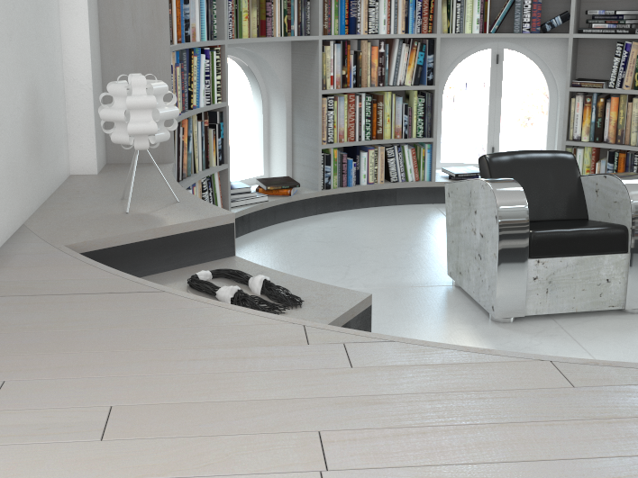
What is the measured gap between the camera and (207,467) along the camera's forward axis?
55.1 inches

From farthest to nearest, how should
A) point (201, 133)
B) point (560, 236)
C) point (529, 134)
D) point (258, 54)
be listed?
point (529, 134)
point (258, 54)
point (201, 133)
point (560, 236)

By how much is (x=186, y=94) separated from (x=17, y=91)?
1.62 metres

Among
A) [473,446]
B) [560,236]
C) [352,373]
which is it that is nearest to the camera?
[473,446]

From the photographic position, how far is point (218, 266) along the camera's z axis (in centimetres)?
300

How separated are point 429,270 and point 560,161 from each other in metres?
0.94

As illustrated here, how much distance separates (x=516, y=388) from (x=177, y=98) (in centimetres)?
300

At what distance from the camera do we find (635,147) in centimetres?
562

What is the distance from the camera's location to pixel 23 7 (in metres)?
2.93

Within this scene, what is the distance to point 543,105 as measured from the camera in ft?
103

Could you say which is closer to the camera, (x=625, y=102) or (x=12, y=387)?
(x=12, y=387)

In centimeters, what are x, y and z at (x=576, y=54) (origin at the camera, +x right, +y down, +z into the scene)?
(190, -137, 590)

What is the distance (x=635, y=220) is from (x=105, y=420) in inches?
118

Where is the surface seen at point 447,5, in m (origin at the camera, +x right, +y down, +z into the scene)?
(0.95, -1.73, 5.85)

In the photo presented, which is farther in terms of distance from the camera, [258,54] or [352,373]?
[258,54]

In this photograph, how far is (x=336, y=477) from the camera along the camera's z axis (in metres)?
1.38

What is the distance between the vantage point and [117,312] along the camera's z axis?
2078mm

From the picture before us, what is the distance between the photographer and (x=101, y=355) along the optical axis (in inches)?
72.1

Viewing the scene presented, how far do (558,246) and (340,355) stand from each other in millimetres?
2250

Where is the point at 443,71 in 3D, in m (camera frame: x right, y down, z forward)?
(0.98, -1.31, 6.20)

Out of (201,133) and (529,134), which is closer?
(201,133)

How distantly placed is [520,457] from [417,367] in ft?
1.25

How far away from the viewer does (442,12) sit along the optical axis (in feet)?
19.0
